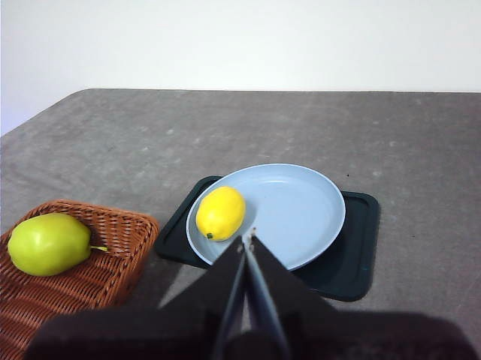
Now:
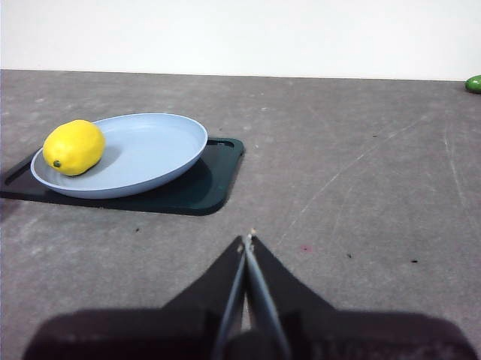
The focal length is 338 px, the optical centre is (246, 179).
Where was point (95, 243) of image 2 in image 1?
hidden
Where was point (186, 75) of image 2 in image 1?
[299, 92]
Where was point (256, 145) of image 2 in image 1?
[392, 202]
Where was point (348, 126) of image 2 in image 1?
out of view
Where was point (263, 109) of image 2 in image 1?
[391, 143]
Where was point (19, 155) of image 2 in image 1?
[168, 205]
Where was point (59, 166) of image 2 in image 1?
[211, 237]
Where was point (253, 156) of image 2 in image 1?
[390, 218]
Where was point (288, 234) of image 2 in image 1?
hidden
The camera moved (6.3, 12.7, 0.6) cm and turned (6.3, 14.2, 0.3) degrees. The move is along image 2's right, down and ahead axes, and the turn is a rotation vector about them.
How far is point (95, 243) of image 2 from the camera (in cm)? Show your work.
Match in image 1: hidden, so can't triangulate
Estimated depth ≈ 31.0 cm
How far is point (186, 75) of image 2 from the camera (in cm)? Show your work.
Match in image 1: (299, 92)
Lens distortion: small
Corrected for the turn = (299, 92) rotated by (-6.3, -14.2, -0.3) degrees = (214, 131)
Shift in y = 131 − 75 = 56 px
Pixels from centre = 131 − 179 = -48 px
Depth = (focal length × move down − pixels from centre × move ahead) / shift = (338 × 12.7 − (-48) × 0.6) / 56 = (4292.6 − (-28.8)) / 56 = 4321.4 / 56 = 77.2 cm
